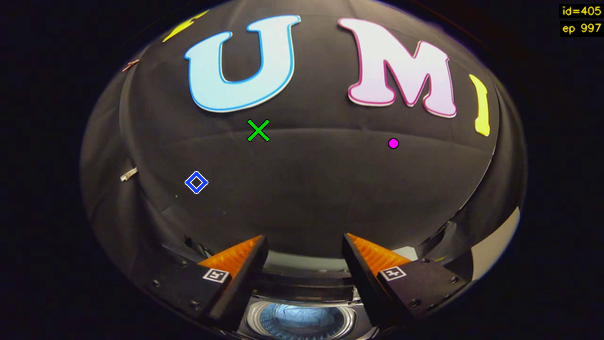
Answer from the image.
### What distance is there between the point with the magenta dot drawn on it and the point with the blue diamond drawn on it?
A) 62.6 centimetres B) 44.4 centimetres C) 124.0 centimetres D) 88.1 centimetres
A

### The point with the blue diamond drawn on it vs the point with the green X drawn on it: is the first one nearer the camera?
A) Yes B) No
B

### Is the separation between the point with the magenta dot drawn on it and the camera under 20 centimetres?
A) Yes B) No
B

